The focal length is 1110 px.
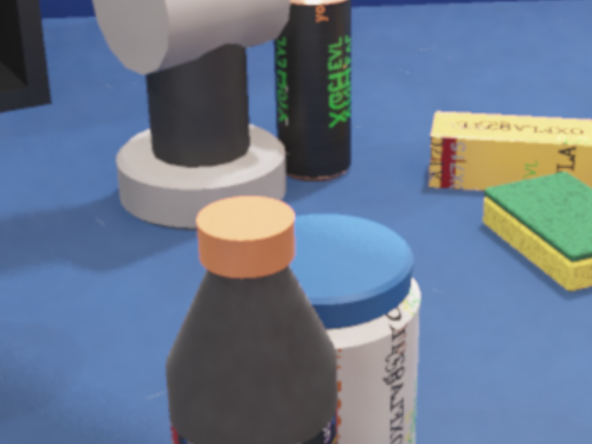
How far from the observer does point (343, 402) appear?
44.3 cm

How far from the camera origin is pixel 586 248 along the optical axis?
63.0 cm

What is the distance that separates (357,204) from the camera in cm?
74.7

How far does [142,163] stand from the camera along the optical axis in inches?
28.62

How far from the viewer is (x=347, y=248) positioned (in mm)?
461

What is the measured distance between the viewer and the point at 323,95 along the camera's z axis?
74.7 centimetres
